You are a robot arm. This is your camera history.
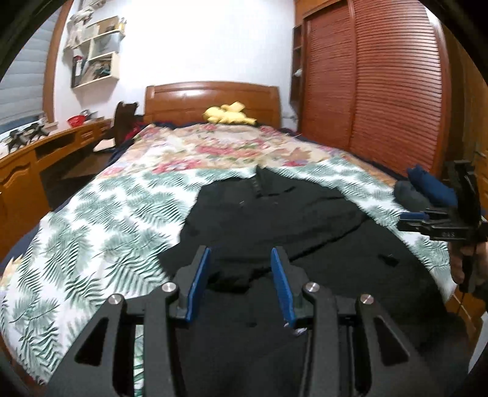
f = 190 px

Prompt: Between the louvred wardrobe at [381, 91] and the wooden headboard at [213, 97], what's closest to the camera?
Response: The louvred wardrobe.

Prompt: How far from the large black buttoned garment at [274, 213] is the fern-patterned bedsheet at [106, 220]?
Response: ~41.6cm.

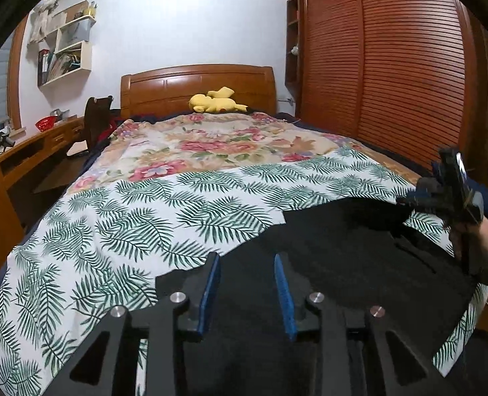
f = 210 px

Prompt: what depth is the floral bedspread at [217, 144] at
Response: ~98.9cm.

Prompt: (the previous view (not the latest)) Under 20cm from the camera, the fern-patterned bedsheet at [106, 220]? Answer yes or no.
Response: No.

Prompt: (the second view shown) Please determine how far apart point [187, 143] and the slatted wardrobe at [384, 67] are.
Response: ~116.2cm.

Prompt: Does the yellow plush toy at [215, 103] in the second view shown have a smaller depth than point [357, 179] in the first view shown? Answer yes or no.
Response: No.

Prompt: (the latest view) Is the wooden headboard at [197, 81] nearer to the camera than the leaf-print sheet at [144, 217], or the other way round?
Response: The leaf-print sheet.

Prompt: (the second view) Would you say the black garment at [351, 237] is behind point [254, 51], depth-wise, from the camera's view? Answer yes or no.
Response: No.

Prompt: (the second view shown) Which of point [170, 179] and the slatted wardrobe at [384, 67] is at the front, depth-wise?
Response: Point [170, 179].

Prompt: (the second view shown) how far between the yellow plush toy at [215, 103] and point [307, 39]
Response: ~100.1cm.

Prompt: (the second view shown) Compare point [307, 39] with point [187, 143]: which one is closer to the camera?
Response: Point [187, 143].

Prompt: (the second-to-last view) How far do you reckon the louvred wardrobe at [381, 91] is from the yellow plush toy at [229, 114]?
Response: ~134.5cm.

